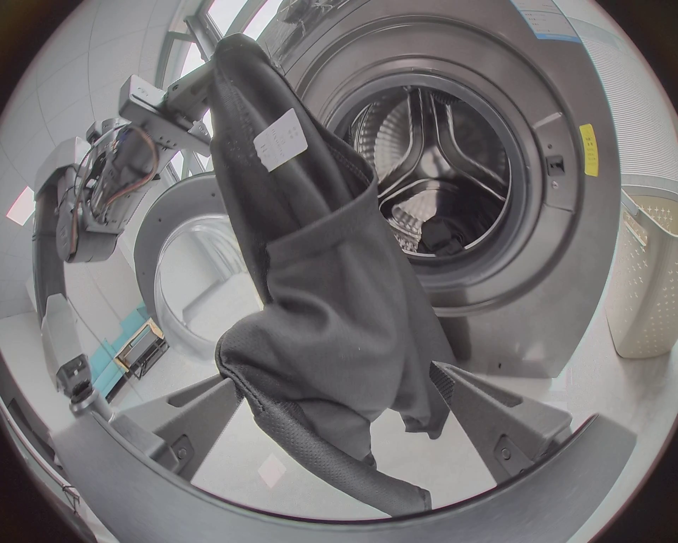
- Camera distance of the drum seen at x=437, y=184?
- Roughly 0.444 meters
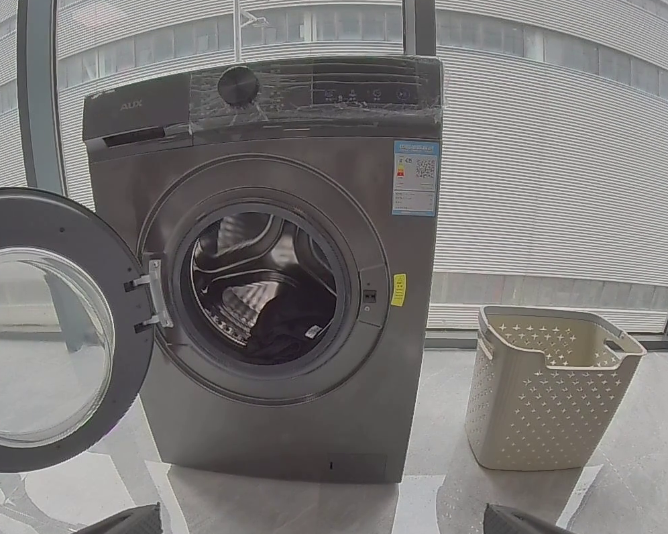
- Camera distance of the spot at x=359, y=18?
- Roughly 1.132 meters
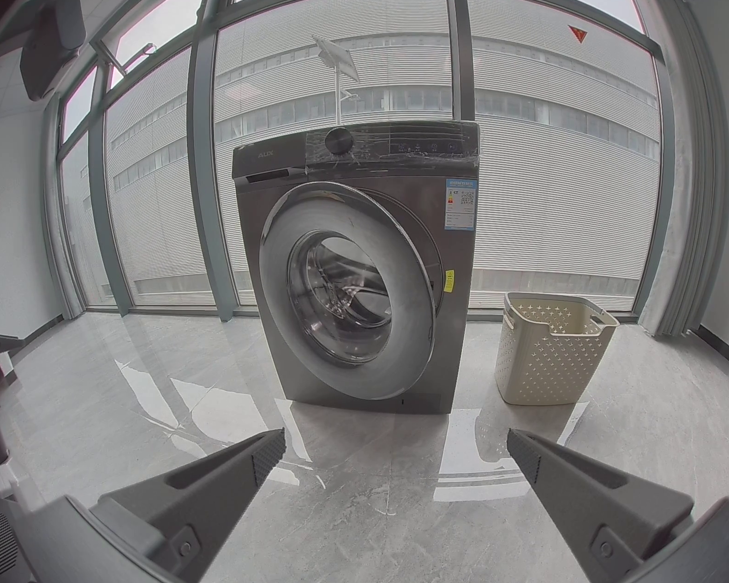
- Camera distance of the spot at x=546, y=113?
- Roughly 0.844 meters
